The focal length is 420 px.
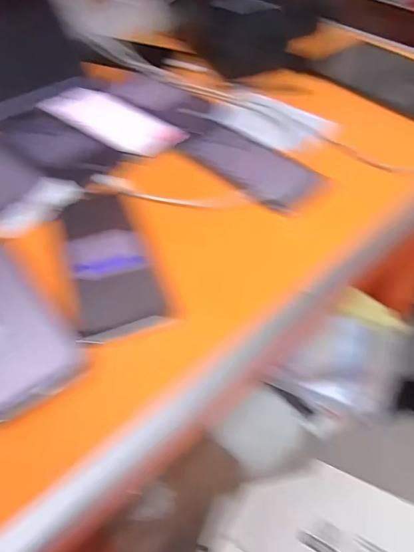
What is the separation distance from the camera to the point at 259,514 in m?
0.465

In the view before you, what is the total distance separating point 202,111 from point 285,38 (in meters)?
0.212

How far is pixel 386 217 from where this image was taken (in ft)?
1.323

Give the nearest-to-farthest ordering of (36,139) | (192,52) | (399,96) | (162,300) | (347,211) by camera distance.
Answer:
(162,300) < (347,211) < (36,139) < (192,52) < (399,96)

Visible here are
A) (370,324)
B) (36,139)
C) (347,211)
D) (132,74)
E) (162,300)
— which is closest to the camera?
(162,300)

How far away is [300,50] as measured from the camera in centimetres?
64.9

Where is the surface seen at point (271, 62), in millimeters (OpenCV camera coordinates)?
(100, -330, 647)

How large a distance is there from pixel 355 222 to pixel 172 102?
30.9 centimetres

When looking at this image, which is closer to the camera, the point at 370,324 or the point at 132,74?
the point at 132,74

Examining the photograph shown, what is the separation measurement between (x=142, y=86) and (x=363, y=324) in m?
0.614

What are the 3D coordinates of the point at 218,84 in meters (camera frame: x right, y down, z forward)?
(0.017, -0.281, 0.615)

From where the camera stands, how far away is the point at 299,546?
0.436 m

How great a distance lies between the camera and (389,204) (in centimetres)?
41.0

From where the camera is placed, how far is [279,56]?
2.128 feet

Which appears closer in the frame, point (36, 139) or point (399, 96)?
point (36, 139)

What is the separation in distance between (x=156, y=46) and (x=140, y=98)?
0.505ft

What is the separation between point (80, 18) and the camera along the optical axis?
0.577 metres

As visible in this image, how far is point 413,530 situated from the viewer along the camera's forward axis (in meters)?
0.408

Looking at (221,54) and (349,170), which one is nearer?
(349,170)

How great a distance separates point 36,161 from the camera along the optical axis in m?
0.458

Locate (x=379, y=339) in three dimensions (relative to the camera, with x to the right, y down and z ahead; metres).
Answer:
(0.356, 0.131, 0.869)

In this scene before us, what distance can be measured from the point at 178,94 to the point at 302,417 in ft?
2.277

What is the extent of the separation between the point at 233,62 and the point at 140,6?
0.578ft
